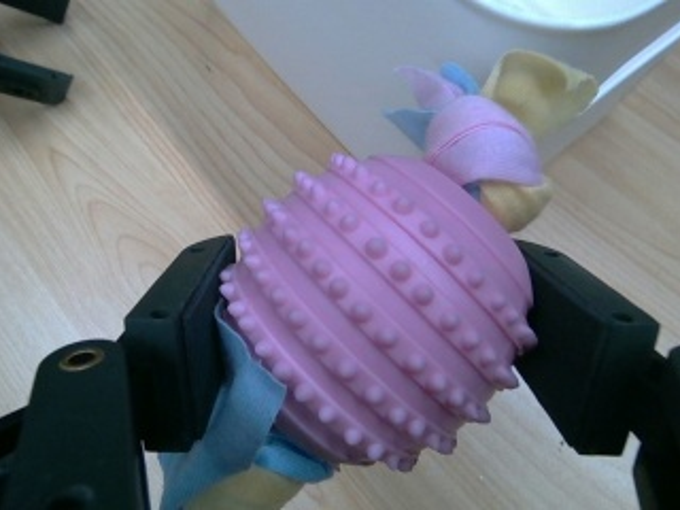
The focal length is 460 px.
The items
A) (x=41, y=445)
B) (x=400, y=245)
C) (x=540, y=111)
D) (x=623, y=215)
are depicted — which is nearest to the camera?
(x=41, y=445)

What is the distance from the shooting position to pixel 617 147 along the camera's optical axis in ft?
0.909

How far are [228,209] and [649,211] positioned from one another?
23.9 centimetres

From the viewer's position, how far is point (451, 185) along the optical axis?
3.21 inches

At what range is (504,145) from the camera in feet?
0.287

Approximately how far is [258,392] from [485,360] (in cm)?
3.7

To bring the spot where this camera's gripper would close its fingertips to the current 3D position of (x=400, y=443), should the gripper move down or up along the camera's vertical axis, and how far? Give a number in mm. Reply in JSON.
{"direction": "down", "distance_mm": 25}

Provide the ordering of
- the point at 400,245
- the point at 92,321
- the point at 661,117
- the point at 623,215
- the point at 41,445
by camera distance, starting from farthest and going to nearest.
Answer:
1. the point at 661,117
2. the point at 623,215
3. the point at 92,321
4. the point at 400,245
5. the point at 41,445

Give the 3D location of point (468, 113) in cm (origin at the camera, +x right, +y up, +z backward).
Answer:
(2.5, 2.8, -9.1)

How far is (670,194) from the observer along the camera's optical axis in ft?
0.878

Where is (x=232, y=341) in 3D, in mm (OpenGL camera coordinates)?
(-18, -15, -79)

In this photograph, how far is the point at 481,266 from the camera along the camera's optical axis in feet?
0.247

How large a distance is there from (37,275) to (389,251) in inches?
9.68

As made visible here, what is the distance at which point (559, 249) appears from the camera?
25.5cm

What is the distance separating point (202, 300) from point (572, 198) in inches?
9.81

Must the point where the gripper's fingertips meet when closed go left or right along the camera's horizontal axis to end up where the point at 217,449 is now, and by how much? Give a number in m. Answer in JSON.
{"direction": "left", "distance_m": 0.028}

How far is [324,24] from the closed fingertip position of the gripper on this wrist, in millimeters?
146

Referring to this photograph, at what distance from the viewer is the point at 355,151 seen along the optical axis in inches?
10.21

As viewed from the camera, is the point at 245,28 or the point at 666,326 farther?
the point at 245,28

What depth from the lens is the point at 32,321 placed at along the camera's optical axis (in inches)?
9.38

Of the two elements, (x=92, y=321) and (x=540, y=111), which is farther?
(x=92, y=321)

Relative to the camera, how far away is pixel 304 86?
0.261m

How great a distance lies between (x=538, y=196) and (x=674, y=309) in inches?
8.34

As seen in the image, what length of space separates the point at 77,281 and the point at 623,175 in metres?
0.314

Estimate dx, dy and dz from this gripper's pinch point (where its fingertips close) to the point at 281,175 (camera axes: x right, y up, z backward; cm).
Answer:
(-4.1, 5.3, -15.6)

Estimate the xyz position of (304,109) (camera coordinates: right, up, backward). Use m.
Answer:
(-0.022, 0.090, -0.284)

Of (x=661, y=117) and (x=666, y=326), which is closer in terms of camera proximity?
(x=666, y=326)
